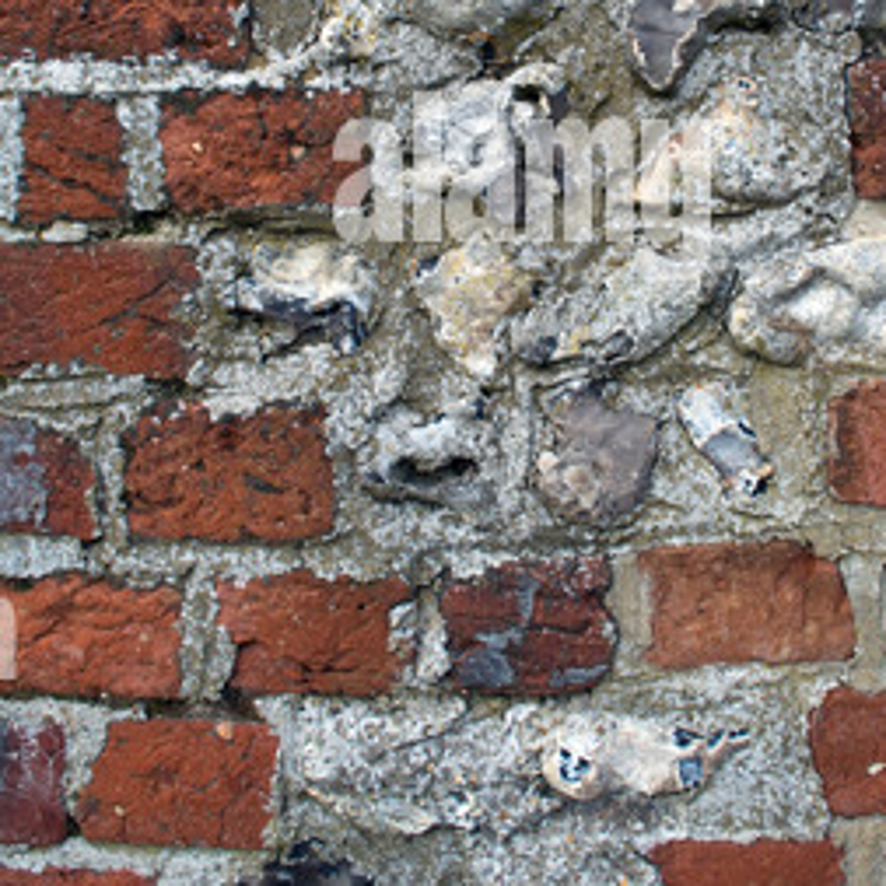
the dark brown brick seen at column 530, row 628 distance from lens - 34 in
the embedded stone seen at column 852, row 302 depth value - 34 in
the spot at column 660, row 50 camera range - 34 in
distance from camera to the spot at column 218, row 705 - 35 in
